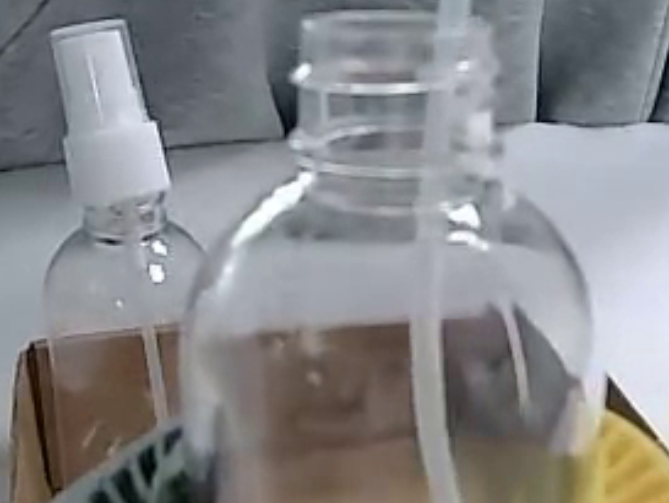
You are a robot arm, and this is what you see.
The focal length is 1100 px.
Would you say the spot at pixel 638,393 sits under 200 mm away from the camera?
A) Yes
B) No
B
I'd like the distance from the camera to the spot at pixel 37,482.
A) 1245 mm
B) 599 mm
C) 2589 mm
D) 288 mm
D
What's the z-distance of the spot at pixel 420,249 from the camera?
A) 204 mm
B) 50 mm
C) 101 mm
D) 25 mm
C
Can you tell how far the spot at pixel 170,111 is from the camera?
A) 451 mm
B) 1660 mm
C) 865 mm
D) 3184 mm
A
